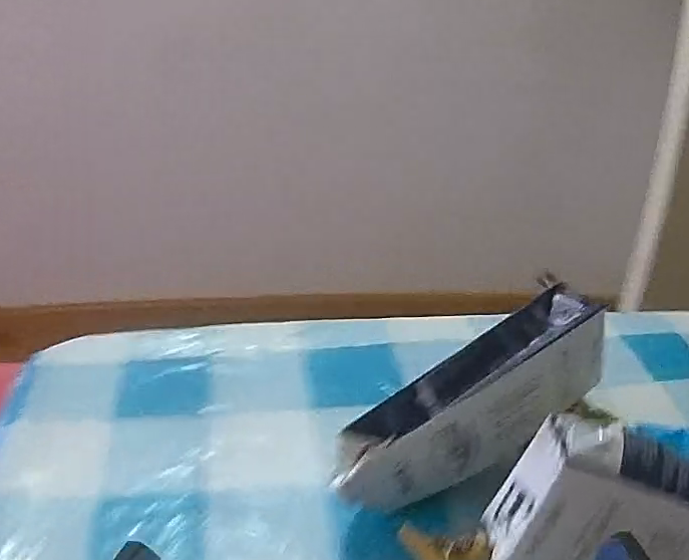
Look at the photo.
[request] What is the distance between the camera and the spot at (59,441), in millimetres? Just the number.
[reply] 298
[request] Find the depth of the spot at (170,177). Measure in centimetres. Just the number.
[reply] 133.4
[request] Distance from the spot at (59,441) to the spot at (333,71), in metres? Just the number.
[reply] 1.099
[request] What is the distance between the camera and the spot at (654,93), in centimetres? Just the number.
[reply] 131.3
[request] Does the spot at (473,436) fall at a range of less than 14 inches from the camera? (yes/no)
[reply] Yes
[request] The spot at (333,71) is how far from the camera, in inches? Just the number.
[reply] 49.5
